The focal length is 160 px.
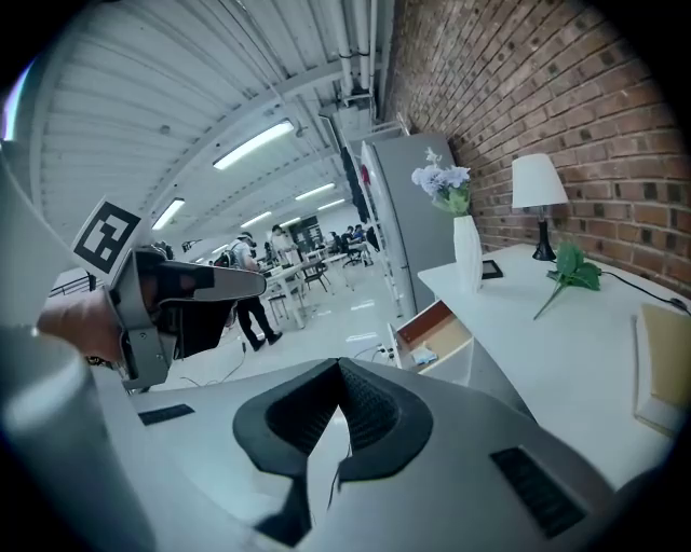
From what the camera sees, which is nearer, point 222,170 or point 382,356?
point 382,356

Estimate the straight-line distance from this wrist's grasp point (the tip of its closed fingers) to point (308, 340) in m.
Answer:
1.83

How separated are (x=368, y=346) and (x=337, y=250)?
3.03m

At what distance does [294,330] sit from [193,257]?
173.63 inches

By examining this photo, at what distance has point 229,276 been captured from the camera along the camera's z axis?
137 millimetres

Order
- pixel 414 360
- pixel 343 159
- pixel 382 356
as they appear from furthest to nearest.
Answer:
pixel 343 159 → pixel 382 356 → pixel 414 360

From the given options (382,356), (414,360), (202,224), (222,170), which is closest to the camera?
(414,360)

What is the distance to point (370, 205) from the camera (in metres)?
1.43

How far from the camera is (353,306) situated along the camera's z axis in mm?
2268

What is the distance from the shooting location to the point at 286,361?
1.49m

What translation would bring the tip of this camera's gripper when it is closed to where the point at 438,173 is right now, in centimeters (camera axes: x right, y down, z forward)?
(22.8, -29.4, 20.3)

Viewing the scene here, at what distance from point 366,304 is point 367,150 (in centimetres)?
179.5

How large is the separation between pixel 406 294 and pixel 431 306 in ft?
1.40

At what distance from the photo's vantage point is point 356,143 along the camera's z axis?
4.391ft

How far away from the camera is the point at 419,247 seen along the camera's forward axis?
984mm

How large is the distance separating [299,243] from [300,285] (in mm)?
2334

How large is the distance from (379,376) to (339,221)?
14.060 feet

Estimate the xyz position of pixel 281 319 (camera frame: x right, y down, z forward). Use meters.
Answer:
(-1.013, 0.699, 2.515)

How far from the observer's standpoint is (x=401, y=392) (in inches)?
2.45

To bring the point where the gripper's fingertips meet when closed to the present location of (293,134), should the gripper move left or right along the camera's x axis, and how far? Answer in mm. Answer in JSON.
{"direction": "left", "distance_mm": 825}

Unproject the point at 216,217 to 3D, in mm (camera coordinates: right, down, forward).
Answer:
(-3402, -1600, 3580)

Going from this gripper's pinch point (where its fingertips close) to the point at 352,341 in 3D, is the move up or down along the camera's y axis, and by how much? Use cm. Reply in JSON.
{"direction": "down", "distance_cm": 58.1}

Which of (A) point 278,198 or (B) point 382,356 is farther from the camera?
(A) point 278,198

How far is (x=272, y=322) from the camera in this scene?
8.087ft

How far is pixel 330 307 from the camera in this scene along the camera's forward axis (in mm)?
2450

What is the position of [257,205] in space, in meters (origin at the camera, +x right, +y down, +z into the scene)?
(-2.291, -1.907, 3.852)
